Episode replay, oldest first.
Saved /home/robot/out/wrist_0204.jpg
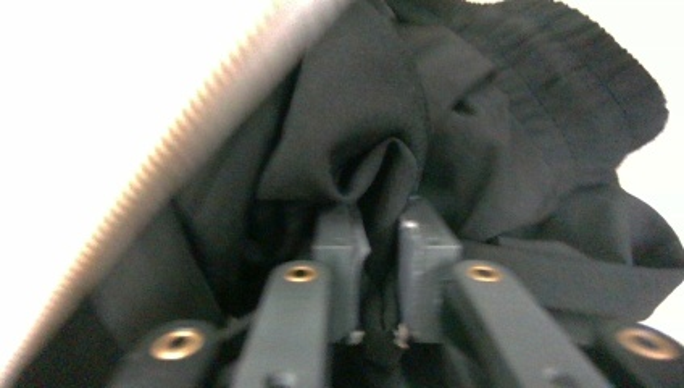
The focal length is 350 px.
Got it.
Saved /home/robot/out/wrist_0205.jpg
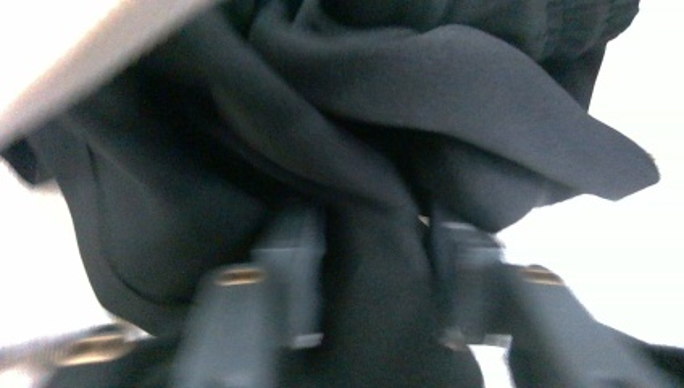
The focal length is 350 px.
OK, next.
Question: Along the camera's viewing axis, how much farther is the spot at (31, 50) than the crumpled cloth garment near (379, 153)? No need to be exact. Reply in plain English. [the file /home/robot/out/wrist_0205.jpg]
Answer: Around 6 centimeters deeper.

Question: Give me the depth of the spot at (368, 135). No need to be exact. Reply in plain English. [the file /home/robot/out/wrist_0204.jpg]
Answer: About 8 centimeters.

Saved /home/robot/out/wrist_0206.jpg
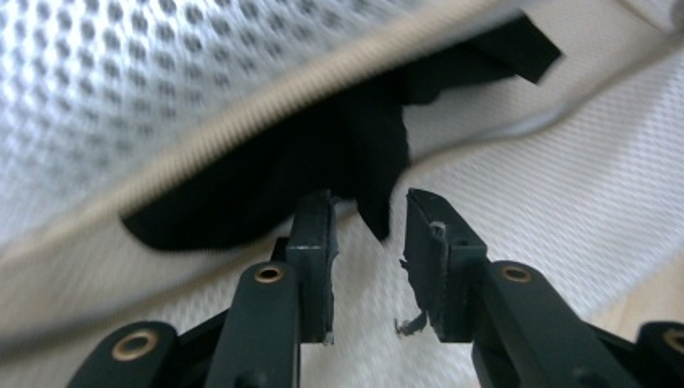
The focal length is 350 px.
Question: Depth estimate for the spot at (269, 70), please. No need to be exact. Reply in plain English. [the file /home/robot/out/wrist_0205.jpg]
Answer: 8 centimeters, roughly.

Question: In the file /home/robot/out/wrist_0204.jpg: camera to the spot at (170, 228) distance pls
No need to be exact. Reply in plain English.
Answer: Roughly 8 centimeters from the viewpoint.

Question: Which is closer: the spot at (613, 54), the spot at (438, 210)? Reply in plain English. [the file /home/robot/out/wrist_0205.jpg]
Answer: The spot at (438, 210), I think.

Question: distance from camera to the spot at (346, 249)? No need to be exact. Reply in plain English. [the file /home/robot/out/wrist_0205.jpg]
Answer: Maybe 8 centimeters.

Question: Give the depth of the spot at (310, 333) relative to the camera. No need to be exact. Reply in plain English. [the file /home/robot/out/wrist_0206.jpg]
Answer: It's roughly 8 centimeters from the lens.

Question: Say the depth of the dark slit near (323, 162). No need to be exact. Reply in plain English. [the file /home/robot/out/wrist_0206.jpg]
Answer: The depth is 11 centimeters.

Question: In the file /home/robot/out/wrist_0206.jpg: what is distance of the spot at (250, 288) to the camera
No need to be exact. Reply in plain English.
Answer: Somewhere near 6 centimeters.

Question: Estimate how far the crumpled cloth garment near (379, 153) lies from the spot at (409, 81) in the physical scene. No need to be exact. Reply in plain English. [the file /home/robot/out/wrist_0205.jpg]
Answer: Approximately 2 centimeters.

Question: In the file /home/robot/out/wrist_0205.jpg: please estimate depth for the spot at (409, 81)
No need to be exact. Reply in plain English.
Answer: It's 7 centimeters away.

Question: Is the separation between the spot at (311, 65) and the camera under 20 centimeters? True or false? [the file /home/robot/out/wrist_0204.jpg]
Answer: True

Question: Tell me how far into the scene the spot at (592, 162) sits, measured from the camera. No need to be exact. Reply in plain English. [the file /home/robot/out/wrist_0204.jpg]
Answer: I'd estimate 11 centimeters.

